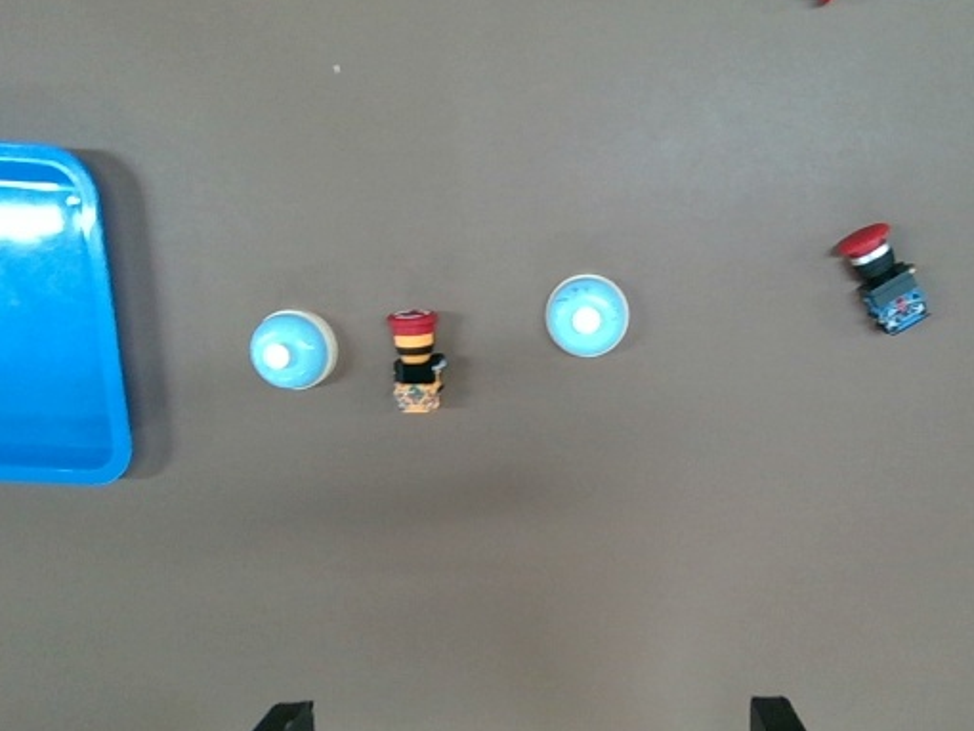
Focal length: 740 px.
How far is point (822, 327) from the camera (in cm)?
57.9
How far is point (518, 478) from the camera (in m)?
0.624
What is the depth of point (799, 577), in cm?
63.9
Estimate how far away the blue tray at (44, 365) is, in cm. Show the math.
Physical span ≈ 26.4 cm
Edge pixels: (48, 147), (48, 481)
Apparent span = 481 − 147 = 334 px
Depth = focal length × physical span / apparent span = 740 × 26.4 / 334 = 58.5 cm
